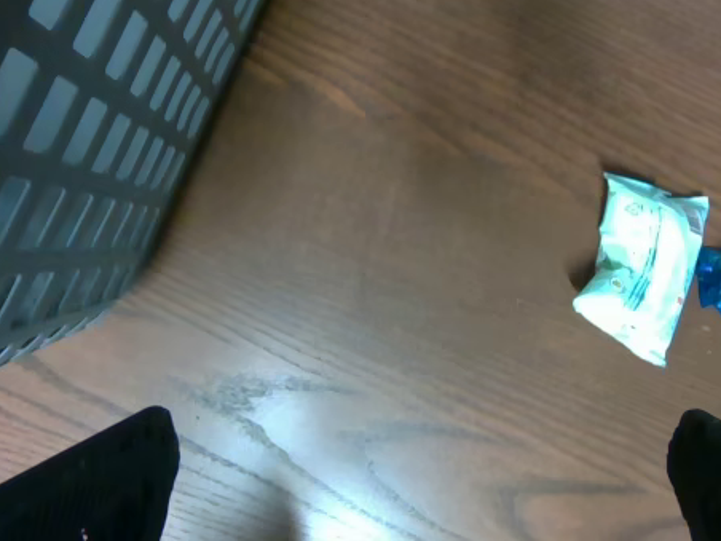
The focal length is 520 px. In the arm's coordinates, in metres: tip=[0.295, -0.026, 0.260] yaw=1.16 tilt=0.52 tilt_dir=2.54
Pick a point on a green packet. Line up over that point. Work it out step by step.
Green packet: pixel (630, 300)
Going straight down, the gripper lands at: (376, 321)
Gap right in the image ≈ 0.166 m
Gap up in the image ≈ 0.017 m
Image right, in the arm's axes = (cos(yaw), sin(yaw)) = (cos(1.16), sin(1.16)) = (0.399, 0.917)
Image up, in the arm's axes = (-sin(yaw), cos(yaw)) = (-0.917, 0.399)
Move = gap right * image right + gap up * image up = 0.166 * (0.399, 0.917) + 0.017 * (-0.917, 0.399) = (0.051, 0.159) m
Goal = tip + move = (0.295, -0.026) + (0.051, 0.159) = (0.346, 0.133) m
Length of the move = sqrt(0.051^2 + 0.159^2) = 0.167 m
Lined up before moving (within 0.02 m)? 0.167 >= 0.02, so no
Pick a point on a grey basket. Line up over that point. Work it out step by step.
Grey basket: pixel (70, 59)
Going straight down, the gripper lands at: (376, 321)
Gap right in the image ≈ -0.111 m
Gap up in the image ≈ 0.103 m
Image right, in the arm's axes = (cos(yaw), sin(yaw)) = (cos(1.16), sin(1.16)) = (0.399, 0.917)
Image up, in the arm's axes = (-sin(yaw), cos(yaw)) = (-0.917, 0.399)
Move = gap right * image right + gap up * image up = -0.111 * (0.399, 0.917) + 0.103 * (-0.917, 0.399) = (-0.139, -0.061) m
Goal = tip + move = (0.295, -0.026) + (-0.139, -0.061) = (0.156, -0.087) m
Length of the move = sqrt((-0.139)^2 + (-0.061)^2) = 0.152 m
Lined up before moving (within 0.02 m)? 0.152 >= 0.02, so no
